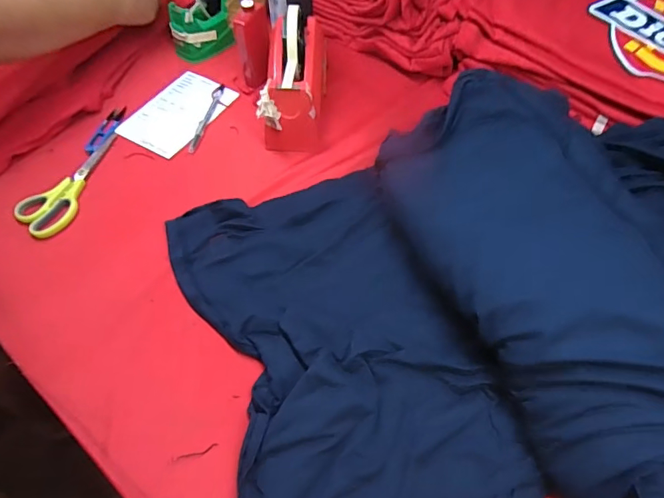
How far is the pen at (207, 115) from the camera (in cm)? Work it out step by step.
Edges: (222, 85), (191, 153)
True span parallel to the image plane ≈ 11.3 cm
Span in pixels = √((222 - 191)² + (153 - 85)²) = 75 px
Focal length ≈ 430 px
Distance = focal length · true span / span in pixels = 430 · 11.3 / 75 = 64.8 cm
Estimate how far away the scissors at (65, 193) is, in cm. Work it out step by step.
Edges: (13, 215), (117, 137)
True span parallel to the image plane ≈ 17.2 cm
Span in pixels = √((117 - 13)² + (215 - 137)²) = 130 px
Distance = focal length · true span / span in pixels = 430 · 17.2 / 130 = 56.9 cm
